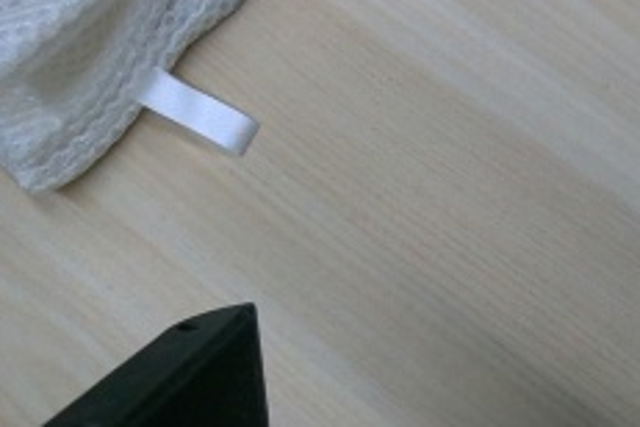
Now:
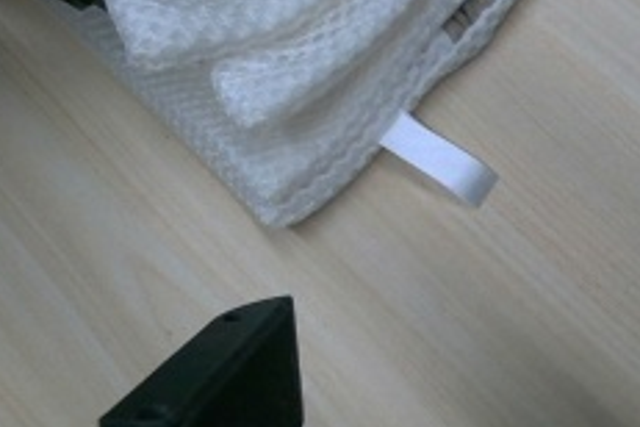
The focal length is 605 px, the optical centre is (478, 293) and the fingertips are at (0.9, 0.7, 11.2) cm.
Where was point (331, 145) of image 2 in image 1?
[85, 105]
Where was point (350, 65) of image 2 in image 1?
[81, 20]
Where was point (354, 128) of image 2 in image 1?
[108, 87]
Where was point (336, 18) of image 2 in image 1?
out of view
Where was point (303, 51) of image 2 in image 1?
[18, 4]
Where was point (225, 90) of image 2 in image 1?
out of view
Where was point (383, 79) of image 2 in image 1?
[131, 36]
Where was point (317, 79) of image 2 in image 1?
[45, 35]
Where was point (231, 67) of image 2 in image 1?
out of view
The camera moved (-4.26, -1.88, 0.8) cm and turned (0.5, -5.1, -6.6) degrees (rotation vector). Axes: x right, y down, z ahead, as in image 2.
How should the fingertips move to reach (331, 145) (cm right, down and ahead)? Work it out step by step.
In image 1: (85, 105)
Lens distortion: small
Corrected for the turn = (85, 105) rotated by (-0.5, 5.1, 6.6) degrees = (181, 81)
Parallax in x = 181 - 331 = -150 px
Pixels from centre = 181 - 478 = -297 px
Depth = (focal length * move right - pixels from centre * move ahead) / parallax = (605 * (-4.26) - (-297) * 0.8) / (-150) = (-2577.3 - (-237.6)) / (-150) = -2339.7 / (-150) = 15.6 cm
Right of the camera = (x - centre x) * depth / focal length = (331 - 478) * 15.6 / 605 = -3.8 cm
Down from the camera = (y - centre y) * depth / focal length = (145 - 293) * 15.6 / 605 = -3.8 cm
Offset = (right, down, depth) - fingertips = (-3.8, -3.8, 15.6) - (0.9, 0.7, 11.2) = (-4.7, -4.5, 4.4) cm
Between the fingers? no
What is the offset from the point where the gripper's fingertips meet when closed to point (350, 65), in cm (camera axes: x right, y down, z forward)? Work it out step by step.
In image 1: (81, 20)
Lens distortion: small
Corrected for the turn = (81, 20) rotated by (-0.5, 5.1, 6.6) degrees = (186, 1)
Parallax in x = 186 - 350 = -164 px
Pixels from centre = 186 - 478 = -292 px
Depth = (focal length * move right - pixels from centre * move ahead) / parallax = (605 * (-4.26) - (-292) * 0.8) / (-164) = (-2577.3 - (-233.6)) / (-164) = -2343.7 / (-164) = 14.3 cm
Right of the camera = (x - centre x) * depth / focal length = (350 - 478) * 14.3 / 605 = -3.0 cm
Down from the camera = (y - centre y) * depth / focal length = (65 - 293) * 14.3 / 605 = -5.4 cm
Offset = (right, down, depth) - fingertips = (-3.0, -5.4, 14.3) - (0.9, 0.7, 11.2) = (-3.9, -6.1, 3.1) cm
Between the fingers? no
